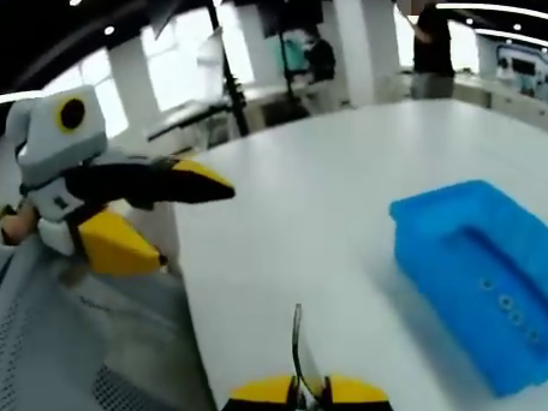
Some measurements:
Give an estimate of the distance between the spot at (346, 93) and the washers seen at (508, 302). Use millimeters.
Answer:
4636 millimeters
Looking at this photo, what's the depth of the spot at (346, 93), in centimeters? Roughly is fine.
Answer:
412 centimeters
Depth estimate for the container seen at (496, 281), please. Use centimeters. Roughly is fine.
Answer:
15 centimeters
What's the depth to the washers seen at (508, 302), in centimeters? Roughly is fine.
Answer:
13 centimeters
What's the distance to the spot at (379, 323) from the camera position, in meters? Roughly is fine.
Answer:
0.16 meters
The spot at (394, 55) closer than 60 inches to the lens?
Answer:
Nope
